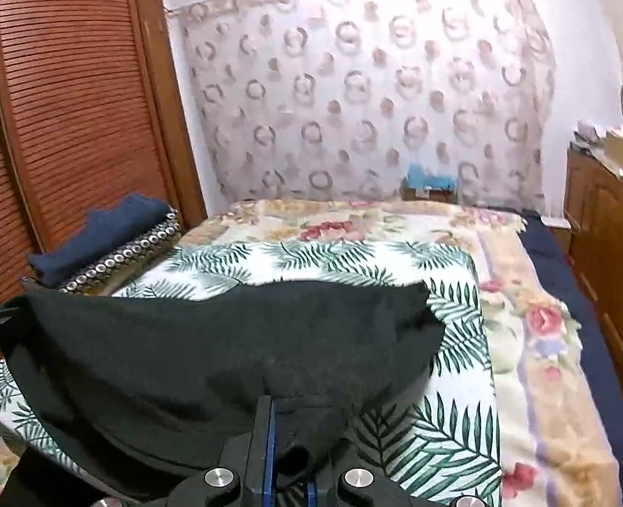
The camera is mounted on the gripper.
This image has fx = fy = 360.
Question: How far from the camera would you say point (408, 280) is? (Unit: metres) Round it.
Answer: Approximately 0.48 meters.

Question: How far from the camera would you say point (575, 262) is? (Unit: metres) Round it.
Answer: Approximately 1.70 meters.

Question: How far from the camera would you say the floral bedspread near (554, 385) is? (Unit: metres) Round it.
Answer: Approximately 0.58 meters.

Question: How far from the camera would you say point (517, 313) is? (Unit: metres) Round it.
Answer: Approximately 0.81 meters.

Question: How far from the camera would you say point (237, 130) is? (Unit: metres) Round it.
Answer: Approximately 2.37 meters.

